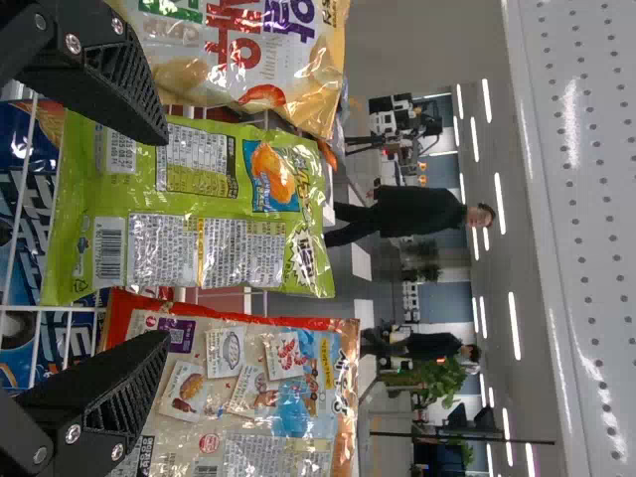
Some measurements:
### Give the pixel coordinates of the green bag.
(194, 209)

